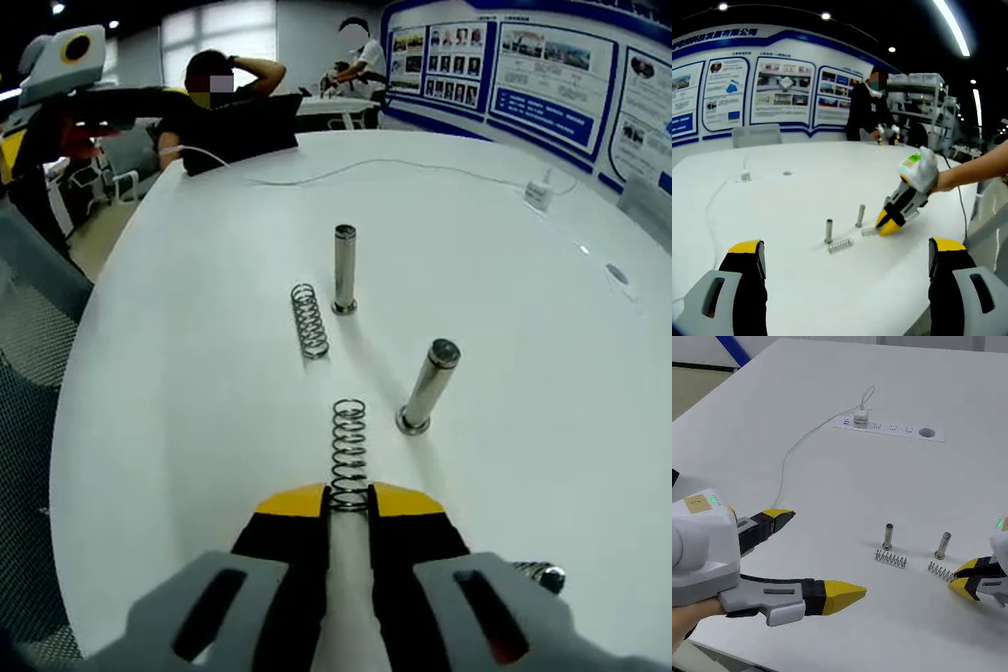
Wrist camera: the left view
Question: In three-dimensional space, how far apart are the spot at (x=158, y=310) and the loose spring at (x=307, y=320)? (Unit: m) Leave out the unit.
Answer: 0.120

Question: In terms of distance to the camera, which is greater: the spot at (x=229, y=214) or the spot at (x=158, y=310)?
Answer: spot at (x=229, y=214)

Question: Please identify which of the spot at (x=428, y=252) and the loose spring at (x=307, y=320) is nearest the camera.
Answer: loose spring at (x=307, y=320)

